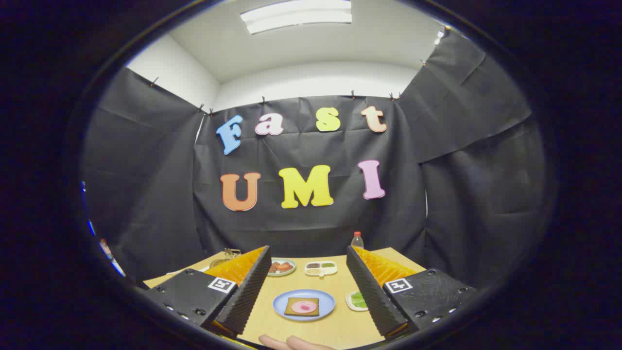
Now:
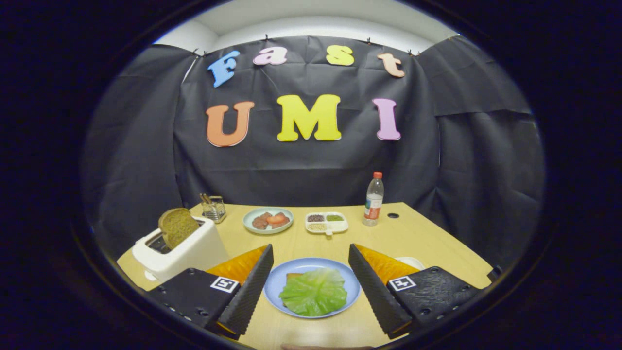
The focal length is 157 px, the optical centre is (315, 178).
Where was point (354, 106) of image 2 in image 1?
[343, 172]
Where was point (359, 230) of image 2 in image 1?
[347, 275]
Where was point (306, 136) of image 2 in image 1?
[304, 203]
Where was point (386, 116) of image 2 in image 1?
[371, 177]
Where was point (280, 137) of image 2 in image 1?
[283, 205]
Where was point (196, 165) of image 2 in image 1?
[214, 222]
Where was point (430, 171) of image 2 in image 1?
[418, 216]
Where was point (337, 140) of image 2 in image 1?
[330, 204]
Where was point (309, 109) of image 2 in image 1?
[305, 180]
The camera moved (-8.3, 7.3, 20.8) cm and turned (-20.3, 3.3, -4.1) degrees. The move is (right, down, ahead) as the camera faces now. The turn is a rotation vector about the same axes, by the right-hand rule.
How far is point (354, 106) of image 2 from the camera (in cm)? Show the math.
Same point in image 1: (343, 172)
Lens distortion: too large to triangulate
Estimated depth: about 81.7 cm
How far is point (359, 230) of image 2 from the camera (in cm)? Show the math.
Same point in image 1: (347, 275)
Lens distortion: too large to triangulate
Estimated depth: about 54.3 cm
